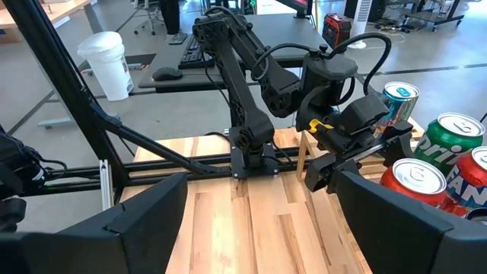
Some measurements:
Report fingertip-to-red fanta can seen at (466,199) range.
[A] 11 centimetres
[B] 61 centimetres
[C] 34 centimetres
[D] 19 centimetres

[C] 34 centimetres

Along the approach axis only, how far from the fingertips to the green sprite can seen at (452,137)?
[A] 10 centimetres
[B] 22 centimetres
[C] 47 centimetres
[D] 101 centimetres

[B] 22 centimetres

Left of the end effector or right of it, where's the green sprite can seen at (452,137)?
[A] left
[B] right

[B] right

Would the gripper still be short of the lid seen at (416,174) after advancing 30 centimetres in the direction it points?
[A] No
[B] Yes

[A] No

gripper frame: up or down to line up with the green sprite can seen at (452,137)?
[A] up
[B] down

[B] down

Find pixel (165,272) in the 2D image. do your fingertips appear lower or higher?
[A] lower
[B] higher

[B] higher

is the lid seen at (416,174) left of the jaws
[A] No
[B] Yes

[A] No

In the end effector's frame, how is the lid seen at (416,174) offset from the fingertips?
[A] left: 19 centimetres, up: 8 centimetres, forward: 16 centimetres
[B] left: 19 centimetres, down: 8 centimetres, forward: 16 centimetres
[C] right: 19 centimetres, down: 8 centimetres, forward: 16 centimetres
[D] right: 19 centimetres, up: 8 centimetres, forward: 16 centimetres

[C] right: 19 centimetres, down: 8 centimetres, forward: 16 centimetres

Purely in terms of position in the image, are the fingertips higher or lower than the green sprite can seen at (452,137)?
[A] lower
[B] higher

[A] lower

